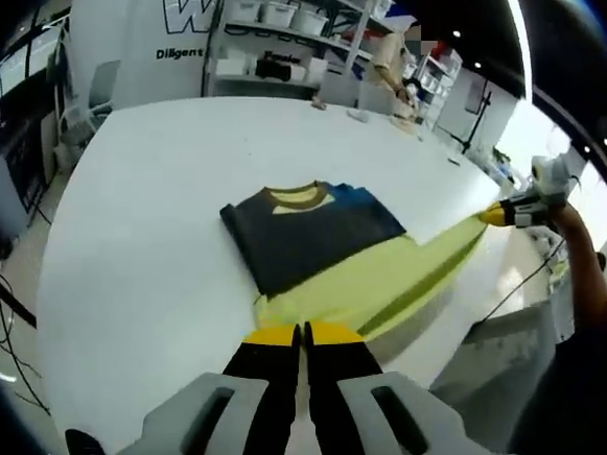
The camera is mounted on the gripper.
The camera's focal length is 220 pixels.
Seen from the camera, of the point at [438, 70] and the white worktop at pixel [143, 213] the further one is the point at [438, 70].
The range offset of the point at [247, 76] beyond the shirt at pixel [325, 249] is 1.299 meters.
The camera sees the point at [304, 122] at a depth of 0.794 meters.
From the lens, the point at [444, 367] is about 0.237 meters away.
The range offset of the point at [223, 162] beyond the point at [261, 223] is 0.116 meters.
